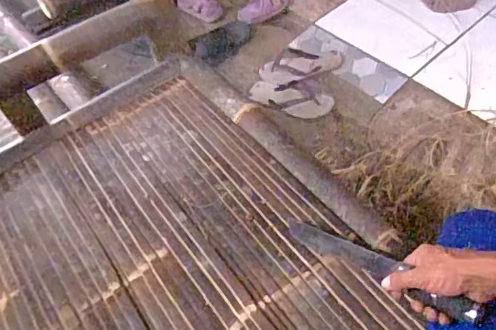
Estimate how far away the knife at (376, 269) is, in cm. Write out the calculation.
Edge pixels: (288, 222), (482, 316)
Physical size across the line of sight ≈ 30.1 cm
Size in the image = sqrt((482 - 288)^2 + (316 - 222)^2) = 216 px
Focal length ≈ 480 px
Depth = focal length * physical size / size in the image = 480 * 30.1 / 216 = 66.9 cm
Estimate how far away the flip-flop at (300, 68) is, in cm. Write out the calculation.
Edge pixels: (258, 74), (337, 51)
Physical size across the line of sight ≈ 25.2 cm
Size in the image = sqrt((337 - 258)^2 + (74 - 51)^2) = 82 px
Depth = focal length * physical size / size in the image = 480 * 25.2 / 82 = 147.5 cm
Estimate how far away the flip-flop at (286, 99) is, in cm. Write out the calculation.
Edge pixels: (249, 92), (332, 109)
Physical size across the line of sight ≈ 25.4 cm
Size in the image = sqrt((332 - 249)^2 + (109 - 92)^2) = 85 px
Depth = focal length * physical size / size in the image = 480 * 25.4 / 85 = 143.4 cm
